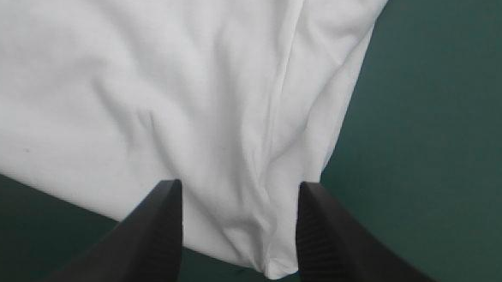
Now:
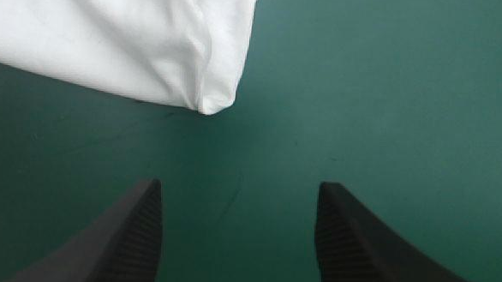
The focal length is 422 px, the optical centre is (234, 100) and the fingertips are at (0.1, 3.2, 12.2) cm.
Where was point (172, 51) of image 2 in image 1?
[241, 224]
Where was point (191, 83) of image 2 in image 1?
[258, 250]
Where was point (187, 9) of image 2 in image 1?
[253, 192]
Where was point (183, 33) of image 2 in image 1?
[251, 212]
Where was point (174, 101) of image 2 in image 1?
[243, 263]
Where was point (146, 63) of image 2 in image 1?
[220, 229]
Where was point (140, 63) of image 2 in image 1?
[216, 228]
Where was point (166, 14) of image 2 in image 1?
[237, 193]
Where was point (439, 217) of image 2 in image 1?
out of view
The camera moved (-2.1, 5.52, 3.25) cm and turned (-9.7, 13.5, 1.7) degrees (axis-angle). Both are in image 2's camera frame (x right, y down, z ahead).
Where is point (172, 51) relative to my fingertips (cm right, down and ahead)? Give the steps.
Same point in image 1: (241, 224)
Lens distortion: small
With the camera's turn undone = (241, 224) rotated by (9.7, -13.5, -1.7) degrees = (144, 152)
Shift in y = 152 - 51 = 101 px
Pixels from centre = 152 - 100 = 52 px
Depth = (focal length * move down - pixels from centre * move ahead) / shift = (422 * 5.52 - 52 * 3.25) / 101 = (2329.44 - 169) / 101 = 2160.44 / 101 = 21.4 cm
Right of the camera = (x - centre x) * depth / focal length = (172 - 234) * 21.4 / 422 = -3.1 cm
Down from the camera = (y - centre y) * depth / focal length = (51 - 100) * 21.4 / 422 = -2.5 cm
From the fingertips = (right, down, depth) - fingertips = (-3.1, -2.5, 21.4) - (0.1, 3.2, 12.2) = (-3.2, -5.7, 9.2) cm
Between the fingers? no
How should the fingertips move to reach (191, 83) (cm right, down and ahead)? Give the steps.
Same point in image 1: (258, 250)
Lens distortion: small
With the camera's turn undone = (258, 250) rotated by (9.7, -13.5, -1.7) degrees = (162, 175)
Shift in y = 175 - 83 = 92 px
Pixels from centre = 175 - 100 = 75 px
Depth = (focal length * move down - pixels from centre * move ahead) / shift = (422 * 5.52 - 75 * 3.25) / 92 = (2329.44 - 243.75) / 92 = 2085.69 / 92 = 22.7 cm
Right of the camera = (x - centre x) * depth / focal length = (191 - 234) * 22.7 / 422 = -2.3 cm
Down from the camera = (y - centre y) * depth / focal length = (83 - 100) * 22.7 / 422 = -0.9 cm
From the fingertips = (right, down, depth) - fingertips = (-2.3, -0.9, 22.7) - (0.1, 3.2, 12.2) = (-2.4, -4.1, 10.5) cm
Between the fingers? no
